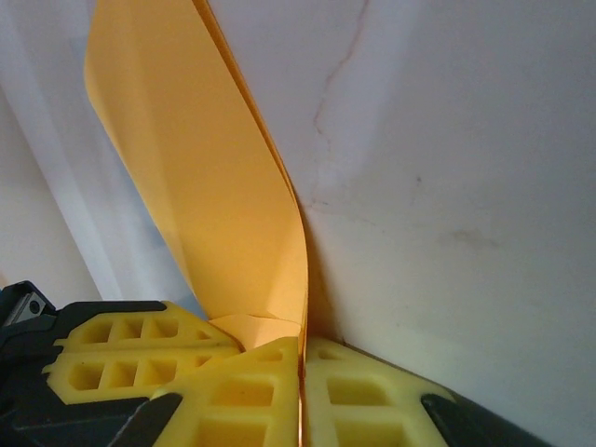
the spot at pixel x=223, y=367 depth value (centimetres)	7.3
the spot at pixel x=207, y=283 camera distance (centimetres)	14.0
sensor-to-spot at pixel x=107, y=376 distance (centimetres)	12.2
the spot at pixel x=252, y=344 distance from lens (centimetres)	12.7
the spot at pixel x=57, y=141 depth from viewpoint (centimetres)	32.1
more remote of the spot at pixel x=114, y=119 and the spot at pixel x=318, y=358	spot at pixel x=114, y=119
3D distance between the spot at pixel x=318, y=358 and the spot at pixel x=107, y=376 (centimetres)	8.5
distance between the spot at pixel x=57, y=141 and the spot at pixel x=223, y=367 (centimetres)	33.3
